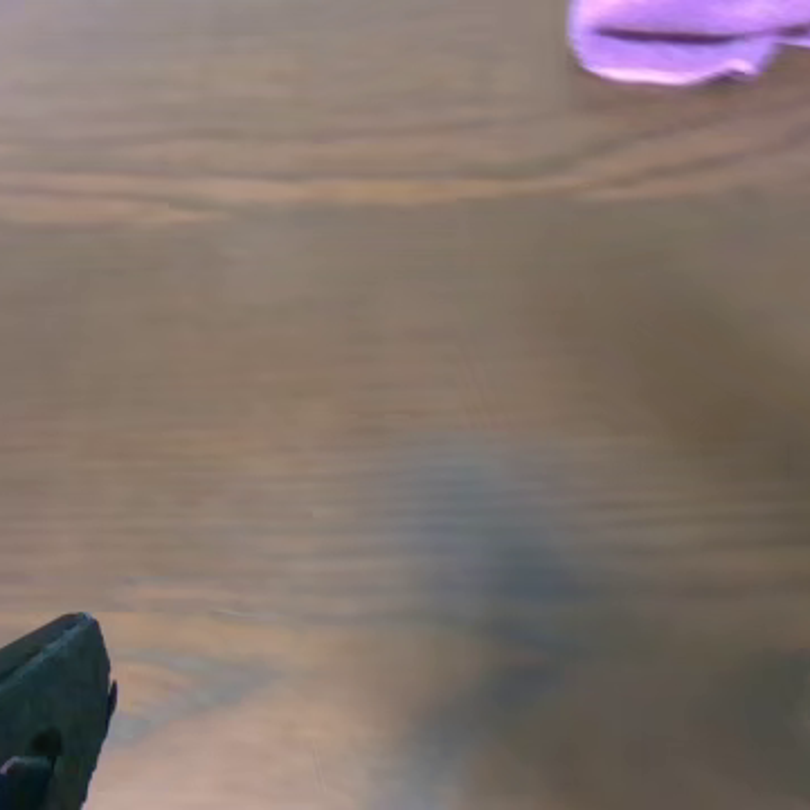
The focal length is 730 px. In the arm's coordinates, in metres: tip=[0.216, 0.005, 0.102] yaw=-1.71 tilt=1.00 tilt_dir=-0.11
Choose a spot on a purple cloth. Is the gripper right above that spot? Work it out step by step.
Purple cloth: at (644, 41)
Spot straight below the gripper: (472, 770)
Offset right in the picture ≈ 0.080 m
Offset up in the picture ≈ 0.291 m
Picture right, in the arm's axes = (cos(yaw), sin(yaw)) = (cos(-1.71), sin(-1.71)) = (-0.139, -0.990)
Picture up, in the arm's axes = (-sin(yaw), cos(yaw)) = (0.990, -0.139)
Move = offset right × picture right + offset up × picture up = 0.080 × (-0.139, -0.990) + 0.291 × (0.990, -0.139) = (0.277, -0.120) m
New position = tip + move = (0.216, 0.005) + (0.277, -0.120) = (0.493, -0.115) m
Length of the move = √(0.277² + (-0.120)²) = 0.302 m
Lined up (within 0.02 m)? 0.302 ≥ 0.02, so no
